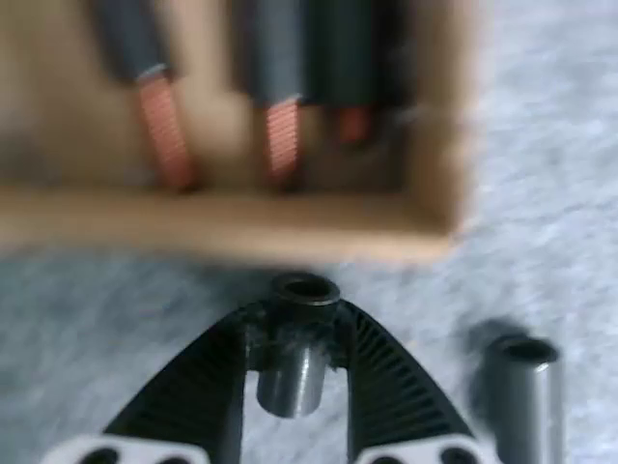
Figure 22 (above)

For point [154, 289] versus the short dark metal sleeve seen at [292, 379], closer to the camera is the short dark metal sleeve seen at [292, 379].
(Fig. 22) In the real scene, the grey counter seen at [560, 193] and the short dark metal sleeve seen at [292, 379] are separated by 8.4 cm, point to point.
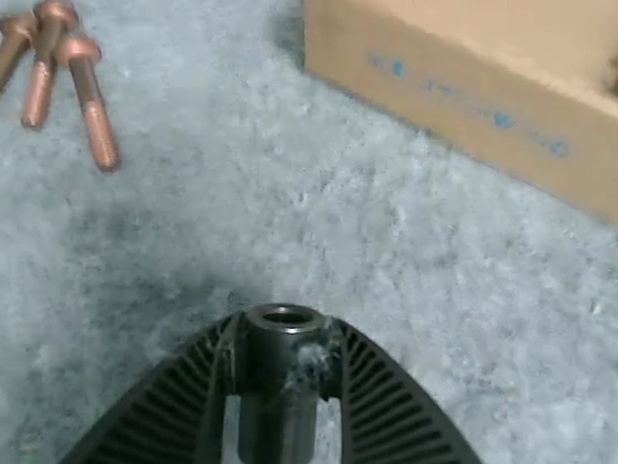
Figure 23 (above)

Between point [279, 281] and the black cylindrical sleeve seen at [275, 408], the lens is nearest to the black cylindrical sleeve seen at [275, 408].
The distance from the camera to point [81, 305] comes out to 18.7 cm.
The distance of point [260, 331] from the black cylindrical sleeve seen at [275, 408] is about 1.7 cm.
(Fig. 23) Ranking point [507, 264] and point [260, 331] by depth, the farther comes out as point [507, 264].
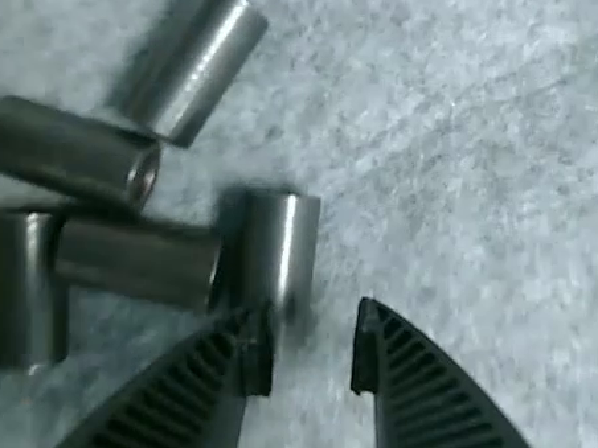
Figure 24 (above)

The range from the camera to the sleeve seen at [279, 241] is 13.0 cm.
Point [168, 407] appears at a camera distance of 9.5 cm.
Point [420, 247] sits 13.9 cm from the camera.
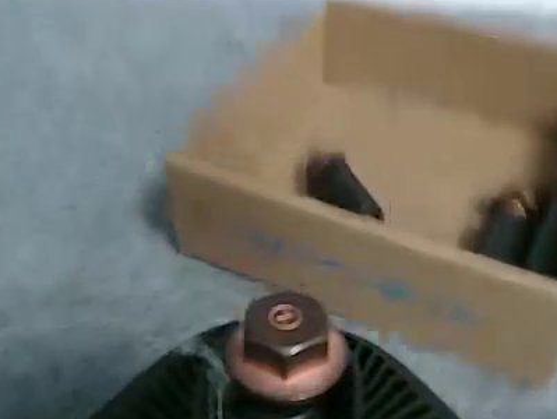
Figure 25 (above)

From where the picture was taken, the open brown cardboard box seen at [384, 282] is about 21.2 cm away.
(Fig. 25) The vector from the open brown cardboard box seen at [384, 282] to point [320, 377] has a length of 10.8 cm.
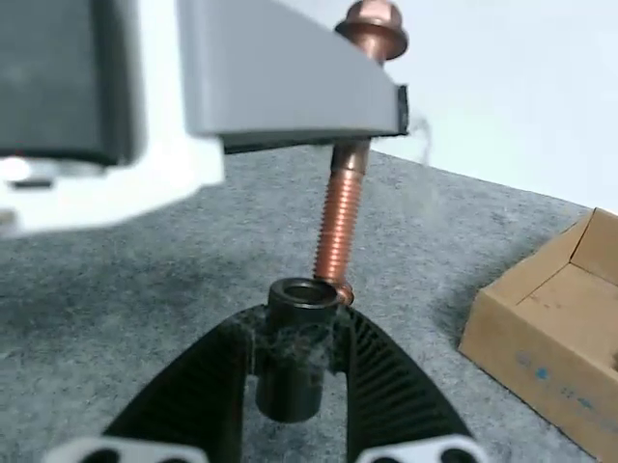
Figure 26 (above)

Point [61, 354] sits 25.4 cm from the camera.
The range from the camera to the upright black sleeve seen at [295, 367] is 10.6 cm.
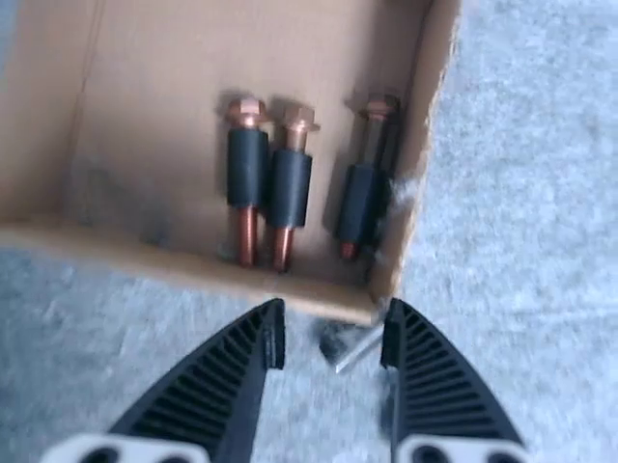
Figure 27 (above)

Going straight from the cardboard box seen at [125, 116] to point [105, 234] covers 5.6 cm.
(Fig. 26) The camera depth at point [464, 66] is 42.9 cm.
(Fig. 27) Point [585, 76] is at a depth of 20.6 cm.
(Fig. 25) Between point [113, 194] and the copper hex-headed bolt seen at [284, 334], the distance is 20.9 cm.
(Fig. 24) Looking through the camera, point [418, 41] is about 13.7 cm away.
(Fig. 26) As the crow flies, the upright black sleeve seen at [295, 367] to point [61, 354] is 21.0 cm.
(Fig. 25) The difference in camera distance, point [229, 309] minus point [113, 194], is -5.2 cm.
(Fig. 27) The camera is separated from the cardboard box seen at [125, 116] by 20.4 cm.
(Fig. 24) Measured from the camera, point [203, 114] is 13.1 cm away.
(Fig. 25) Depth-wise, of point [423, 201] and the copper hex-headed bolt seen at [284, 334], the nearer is the copper hex-headed bolt seen at [284, 334].
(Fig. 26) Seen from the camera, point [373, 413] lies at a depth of 8.7 cm.
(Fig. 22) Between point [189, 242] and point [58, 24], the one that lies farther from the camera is point [58, 24].
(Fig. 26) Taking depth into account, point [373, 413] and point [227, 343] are 3.9 cm apart.
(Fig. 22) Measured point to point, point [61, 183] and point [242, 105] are 5.5 cm apart.
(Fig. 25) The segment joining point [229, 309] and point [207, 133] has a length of 7.1 cm.
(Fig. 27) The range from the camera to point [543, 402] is 20.8 cm.
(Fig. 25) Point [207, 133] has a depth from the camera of 25.5 cm.
